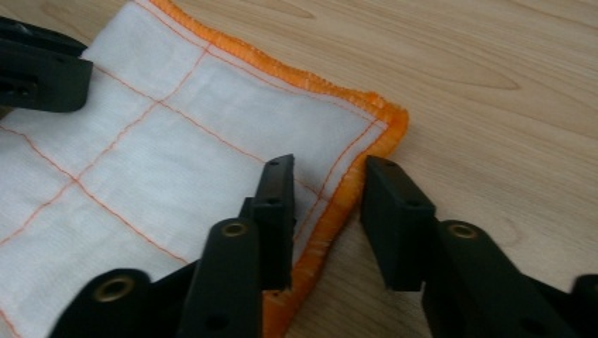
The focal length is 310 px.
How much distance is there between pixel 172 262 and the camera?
0.096 meters

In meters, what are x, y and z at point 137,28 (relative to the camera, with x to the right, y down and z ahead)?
(-0.076, -0.067, 0.143)

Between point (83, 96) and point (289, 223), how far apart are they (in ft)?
0.379

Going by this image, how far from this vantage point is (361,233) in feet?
0.302

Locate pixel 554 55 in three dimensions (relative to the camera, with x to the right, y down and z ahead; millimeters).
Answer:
(111, -50, 132)

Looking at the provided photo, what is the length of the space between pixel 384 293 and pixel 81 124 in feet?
0.457

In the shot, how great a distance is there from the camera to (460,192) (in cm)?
11.0

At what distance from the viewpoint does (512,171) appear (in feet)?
0.367

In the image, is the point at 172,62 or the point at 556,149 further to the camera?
the point at 172,62

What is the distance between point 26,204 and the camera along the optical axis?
11.8 cm

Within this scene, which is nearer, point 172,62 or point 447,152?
point 447,152

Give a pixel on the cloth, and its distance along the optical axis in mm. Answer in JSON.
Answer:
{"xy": [177, 148], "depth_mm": 122}

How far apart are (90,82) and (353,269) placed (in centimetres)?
13.9

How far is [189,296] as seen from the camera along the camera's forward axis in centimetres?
5.1

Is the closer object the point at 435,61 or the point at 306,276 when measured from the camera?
the point at 306,276

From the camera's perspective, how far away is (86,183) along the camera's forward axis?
0.119 meters

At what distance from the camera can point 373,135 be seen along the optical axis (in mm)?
98

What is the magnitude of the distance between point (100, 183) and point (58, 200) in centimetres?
1.7
